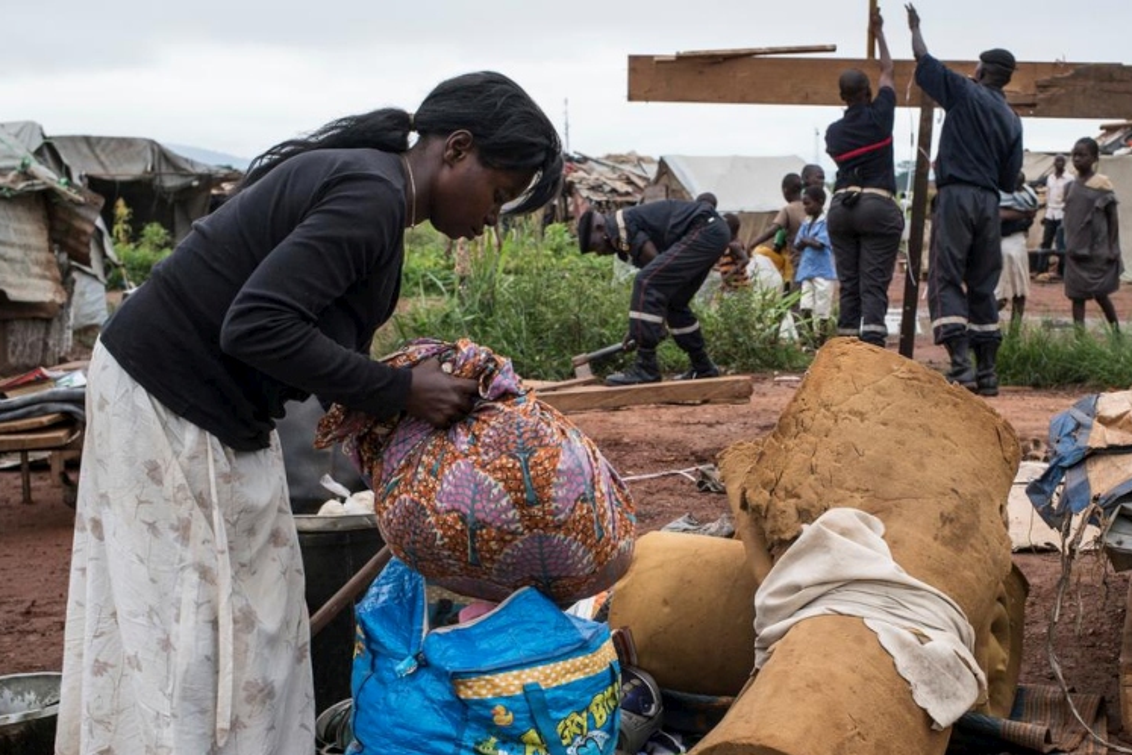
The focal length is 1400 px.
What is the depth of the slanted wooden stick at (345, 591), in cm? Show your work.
Edge pixels: (310, 630), (391, 552)
Actual span: about 26.0 cm
Span in pixels = sqrt((391 - 310)^2 + (630 - 552)^2) = 112 px
Distance from the camera = focal length * actual span / span in pixels = 1400 * 26.0 / 112 = 325.0 cm
